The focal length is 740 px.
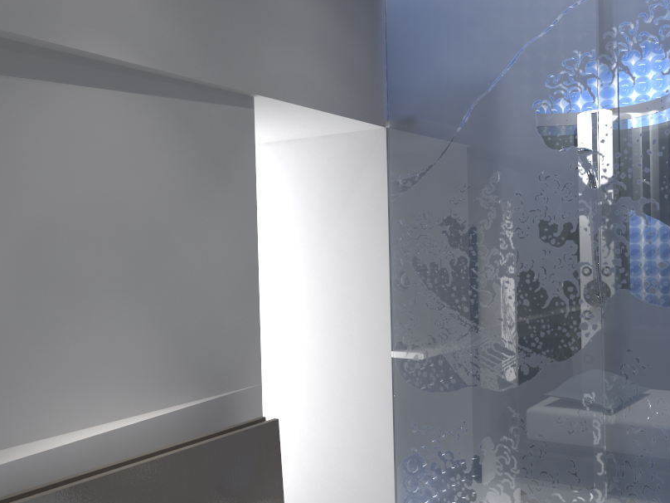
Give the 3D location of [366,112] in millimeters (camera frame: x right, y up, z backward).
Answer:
(151, 653, -3465)

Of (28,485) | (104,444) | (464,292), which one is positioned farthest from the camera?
(464,292)

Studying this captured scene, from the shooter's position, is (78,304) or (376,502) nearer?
(78,304)

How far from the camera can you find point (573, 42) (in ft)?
9.99

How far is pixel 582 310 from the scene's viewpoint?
3041 millimetres

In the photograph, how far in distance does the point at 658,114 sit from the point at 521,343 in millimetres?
1099

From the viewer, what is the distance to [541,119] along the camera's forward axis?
3131 mm

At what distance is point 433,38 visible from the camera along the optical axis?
135 inches

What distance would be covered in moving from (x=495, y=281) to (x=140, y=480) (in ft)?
5.92

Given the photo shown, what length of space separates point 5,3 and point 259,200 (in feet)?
7.26

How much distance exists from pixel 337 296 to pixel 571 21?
1.72m

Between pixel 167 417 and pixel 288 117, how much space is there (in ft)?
4.88

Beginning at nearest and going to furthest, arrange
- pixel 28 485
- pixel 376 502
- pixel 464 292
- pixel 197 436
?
pixel 28 485
pixel 197 436
pixel 464 292
pixel 376 502

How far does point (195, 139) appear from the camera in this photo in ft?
8.47

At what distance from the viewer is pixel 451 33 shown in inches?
133

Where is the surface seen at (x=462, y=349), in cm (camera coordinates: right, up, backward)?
(59, -45, -337)

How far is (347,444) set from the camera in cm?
378

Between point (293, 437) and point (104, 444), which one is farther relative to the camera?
point (293, 437)

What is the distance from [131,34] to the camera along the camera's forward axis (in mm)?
2305

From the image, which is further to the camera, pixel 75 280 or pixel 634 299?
pixel 634 299

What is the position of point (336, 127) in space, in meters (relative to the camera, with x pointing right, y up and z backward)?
(0.01, 0.60, -3.58)

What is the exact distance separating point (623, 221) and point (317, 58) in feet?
4.70

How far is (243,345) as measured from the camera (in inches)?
109
